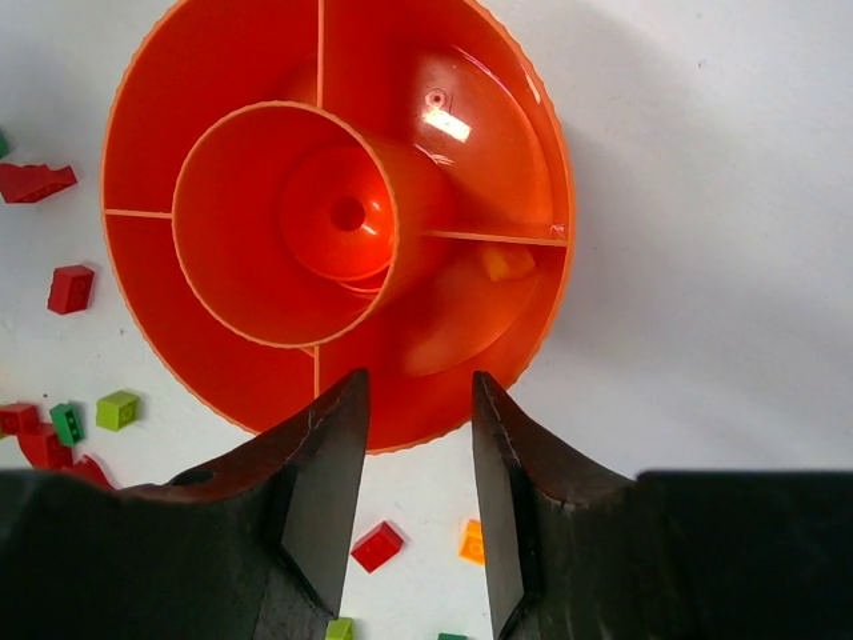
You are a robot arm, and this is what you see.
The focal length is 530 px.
fingertip distance (the orange square brick at 472,550)	0.16 m
end effector approach offset of the green brick at 116,410	0.06 m
the green brick at 116,410 sideways distance from gripper	left: 0.17 m
